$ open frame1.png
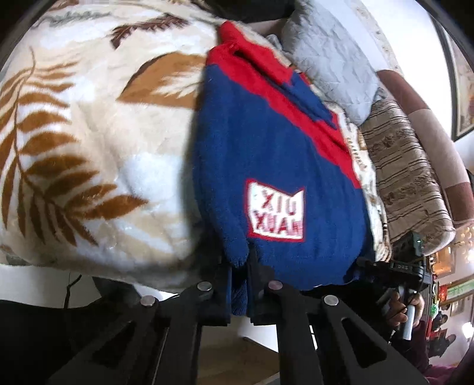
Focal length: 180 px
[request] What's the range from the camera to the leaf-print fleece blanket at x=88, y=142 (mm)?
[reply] 77
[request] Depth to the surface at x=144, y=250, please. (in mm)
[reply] 101
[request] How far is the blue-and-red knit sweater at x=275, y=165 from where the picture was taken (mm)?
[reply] 167
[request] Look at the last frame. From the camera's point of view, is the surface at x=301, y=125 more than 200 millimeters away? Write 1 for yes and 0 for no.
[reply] 1
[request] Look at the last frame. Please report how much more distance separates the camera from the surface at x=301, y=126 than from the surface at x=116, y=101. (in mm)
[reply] 165
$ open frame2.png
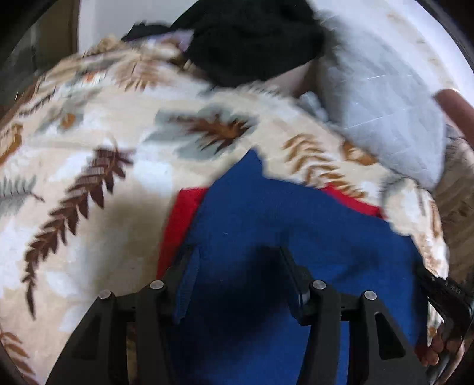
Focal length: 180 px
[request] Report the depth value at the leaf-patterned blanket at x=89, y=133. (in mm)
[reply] 169
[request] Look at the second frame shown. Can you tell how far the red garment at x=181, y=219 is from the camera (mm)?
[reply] 137
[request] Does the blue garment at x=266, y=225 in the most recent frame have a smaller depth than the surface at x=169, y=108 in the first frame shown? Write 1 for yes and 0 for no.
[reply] 0
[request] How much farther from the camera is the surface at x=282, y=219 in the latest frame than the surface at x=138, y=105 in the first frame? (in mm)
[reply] 59
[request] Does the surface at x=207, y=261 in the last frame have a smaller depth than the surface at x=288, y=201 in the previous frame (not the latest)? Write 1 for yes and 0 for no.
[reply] 1
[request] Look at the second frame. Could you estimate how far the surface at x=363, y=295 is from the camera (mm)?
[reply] 64
